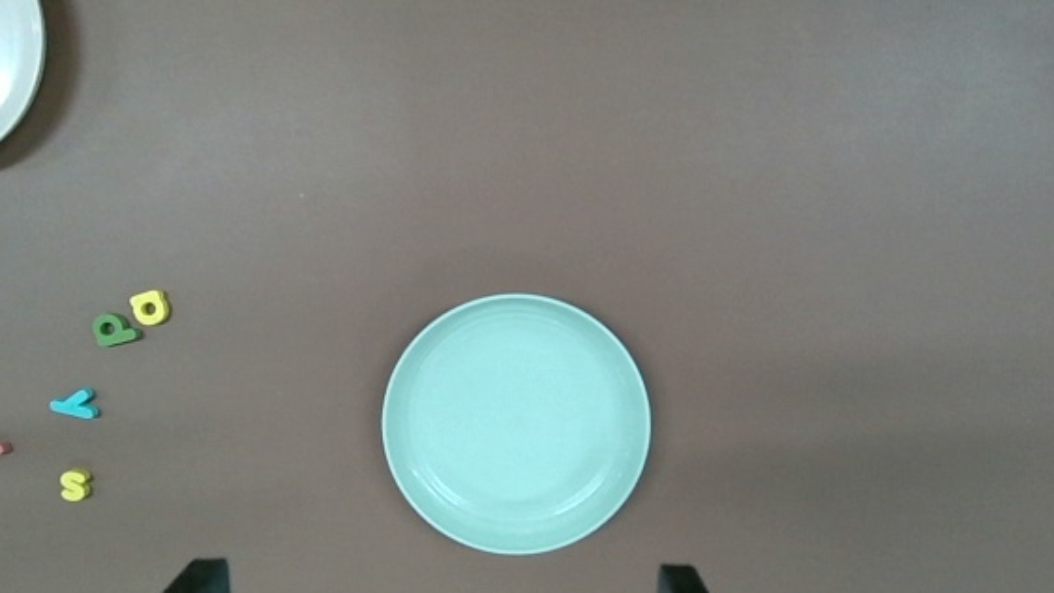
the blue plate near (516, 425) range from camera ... 55 centimeters
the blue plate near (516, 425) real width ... 20 centimeters
